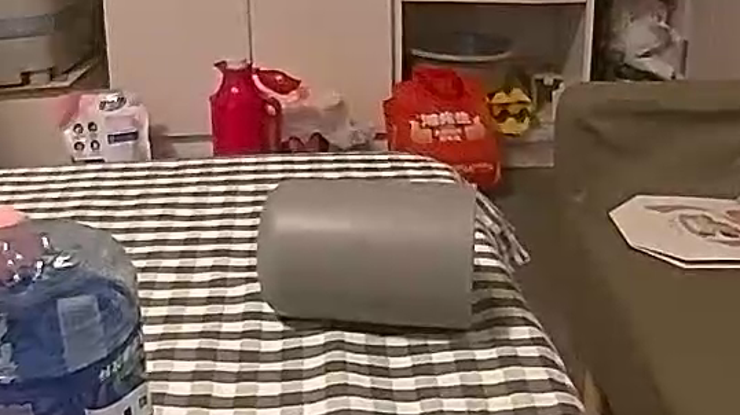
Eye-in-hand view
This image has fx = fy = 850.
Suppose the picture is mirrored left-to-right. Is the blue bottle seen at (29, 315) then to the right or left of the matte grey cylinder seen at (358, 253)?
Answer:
Right.
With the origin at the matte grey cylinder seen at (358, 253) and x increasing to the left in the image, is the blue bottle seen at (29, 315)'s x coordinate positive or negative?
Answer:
Positive.
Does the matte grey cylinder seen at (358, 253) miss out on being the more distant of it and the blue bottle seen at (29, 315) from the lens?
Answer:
No.
